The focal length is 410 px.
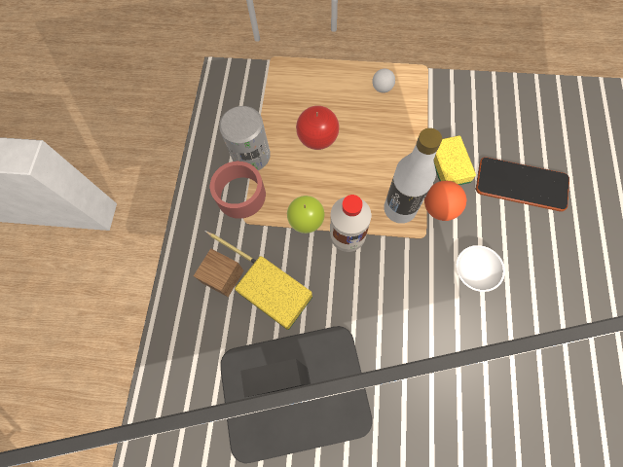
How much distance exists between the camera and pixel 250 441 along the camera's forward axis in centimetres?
62.7

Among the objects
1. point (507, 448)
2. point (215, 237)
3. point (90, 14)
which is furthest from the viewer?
point (90, 14)

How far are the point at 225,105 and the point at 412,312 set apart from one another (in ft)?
1.792

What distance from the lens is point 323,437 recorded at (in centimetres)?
62.6

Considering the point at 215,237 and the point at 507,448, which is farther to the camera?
the point at 215,237

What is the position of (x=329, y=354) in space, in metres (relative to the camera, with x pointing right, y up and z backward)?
(0.029, -0.195, -0.666)

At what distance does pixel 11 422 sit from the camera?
1482 millimetres

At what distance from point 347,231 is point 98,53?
6.542ft

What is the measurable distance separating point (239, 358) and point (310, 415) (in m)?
0.141

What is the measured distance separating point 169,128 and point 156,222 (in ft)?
1.492

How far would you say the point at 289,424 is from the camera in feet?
2.078

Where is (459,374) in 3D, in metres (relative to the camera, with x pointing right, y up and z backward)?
(0.236, -0.224, -0.659)

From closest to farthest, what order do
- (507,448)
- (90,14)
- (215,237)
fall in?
(507,448) < (215,237) < (90,14)

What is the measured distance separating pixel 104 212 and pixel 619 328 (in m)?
1.759

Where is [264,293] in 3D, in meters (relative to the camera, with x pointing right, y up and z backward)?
(-0.077, -0.097, -0.675)

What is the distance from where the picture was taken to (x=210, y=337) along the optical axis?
2.269 feet

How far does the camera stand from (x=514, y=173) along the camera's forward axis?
765mm

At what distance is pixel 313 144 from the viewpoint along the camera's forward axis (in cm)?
75.7

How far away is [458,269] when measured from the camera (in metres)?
0.694

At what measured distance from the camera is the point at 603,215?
29.16 inches

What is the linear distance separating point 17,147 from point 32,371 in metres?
0.828

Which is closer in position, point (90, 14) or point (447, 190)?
point (447, 190)
